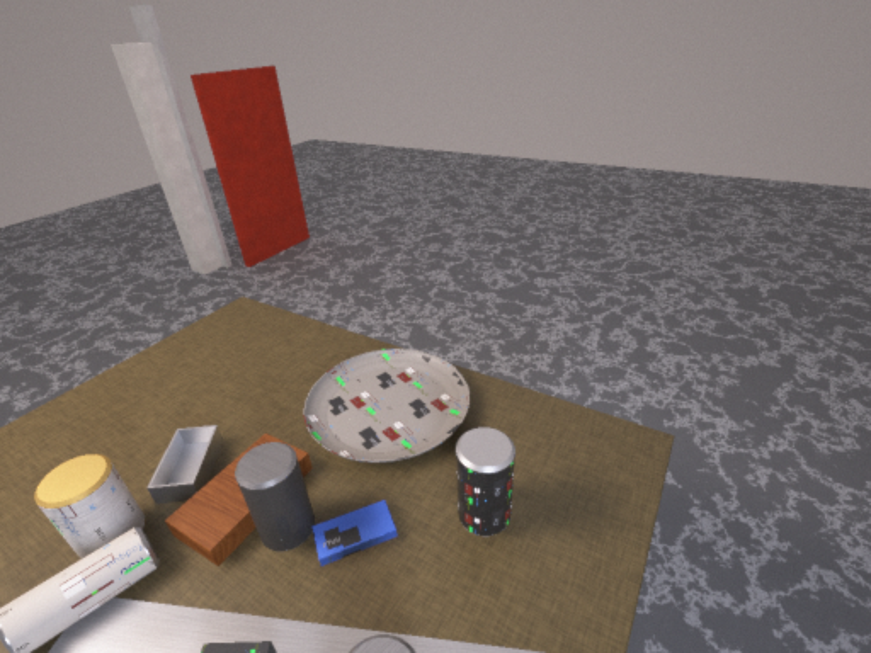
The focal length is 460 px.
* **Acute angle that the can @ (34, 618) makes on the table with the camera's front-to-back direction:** 47°
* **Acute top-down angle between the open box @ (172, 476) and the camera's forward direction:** 4°
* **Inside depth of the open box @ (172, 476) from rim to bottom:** 0.03 m
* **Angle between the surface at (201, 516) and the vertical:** 90°
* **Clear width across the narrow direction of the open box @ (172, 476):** 0.05 m
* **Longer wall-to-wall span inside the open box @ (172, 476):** 0.10 m
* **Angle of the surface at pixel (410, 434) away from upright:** 90°
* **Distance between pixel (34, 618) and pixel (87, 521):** 0.09 m
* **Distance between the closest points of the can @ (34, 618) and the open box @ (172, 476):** 0.06 m
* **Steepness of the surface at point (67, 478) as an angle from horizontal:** 0°
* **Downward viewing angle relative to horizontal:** 33°
